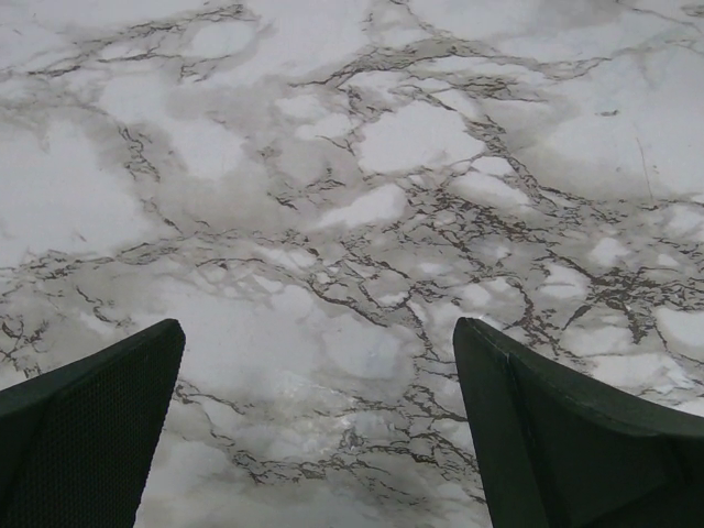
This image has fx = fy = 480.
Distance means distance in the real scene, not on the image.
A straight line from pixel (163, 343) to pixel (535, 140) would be 18 centimetres long.
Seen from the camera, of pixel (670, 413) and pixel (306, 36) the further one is pixel (306, 36).
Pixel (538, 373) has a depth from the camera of 10 centimetres.
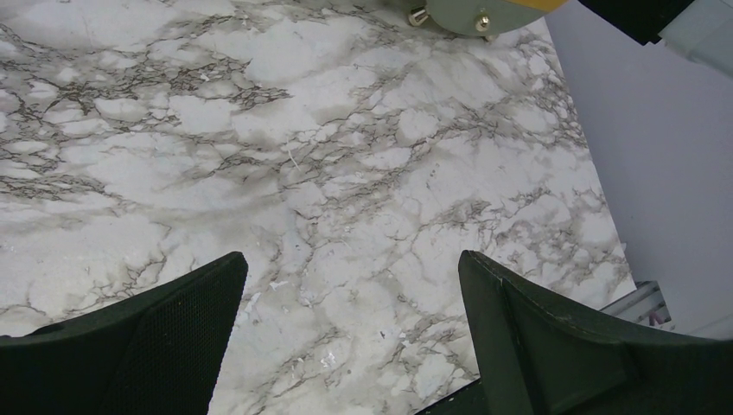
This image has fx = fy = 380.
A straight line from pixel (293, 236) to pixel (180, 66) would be 20 centimetres long.
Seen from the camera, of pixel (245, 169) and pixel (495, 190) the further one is pixel (495, 190).
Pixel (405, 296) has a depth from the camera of 44 centimetres.
